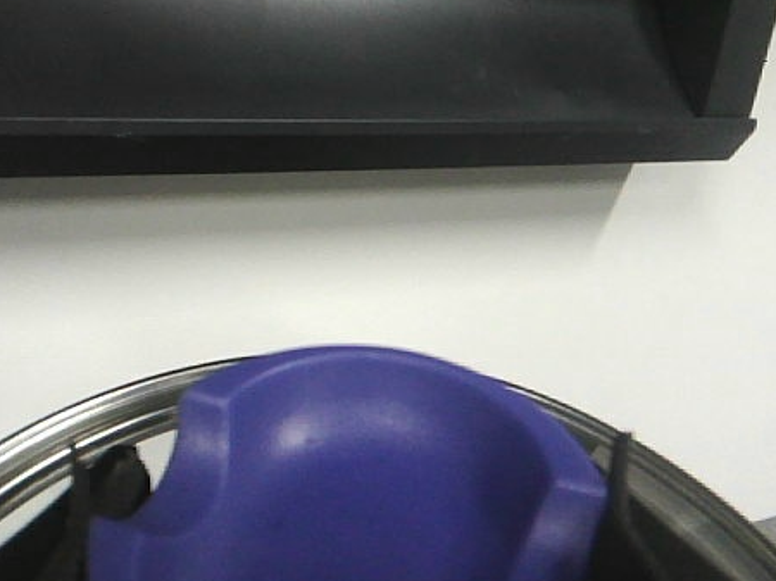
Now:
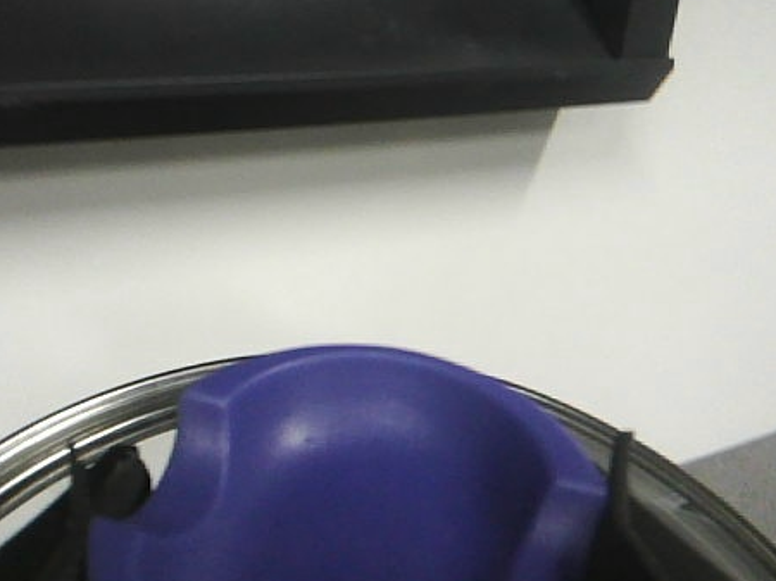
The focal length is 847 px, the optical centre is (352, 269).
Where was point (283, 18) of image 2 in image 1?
[377, 62]
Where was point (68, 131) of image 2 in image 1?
[170, 160]
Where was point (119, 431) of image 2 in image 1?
moved
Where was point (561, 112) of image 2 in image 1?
[634, 168]
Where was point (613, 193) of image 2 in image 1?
[683, 248]
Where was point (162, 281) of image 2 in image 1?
[238, 306]
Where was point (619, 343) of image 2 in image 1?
[680, 399]
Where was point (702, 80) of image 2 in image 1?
out of view
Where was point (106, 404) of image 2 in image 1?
moved
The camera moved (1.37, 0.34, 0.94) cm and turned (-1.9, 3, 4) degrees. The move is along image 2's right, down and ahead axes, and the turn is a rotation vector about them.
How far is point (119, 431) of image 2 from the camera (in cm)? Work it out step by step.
Match in image 1: it moved, so can't triangulate
Depth by eye: about 17.5 cm
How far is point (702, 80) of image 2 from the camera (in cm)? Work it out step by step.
Match in image 1: out of view, so can't triangulate
Depth by eye: about 55.0 cm
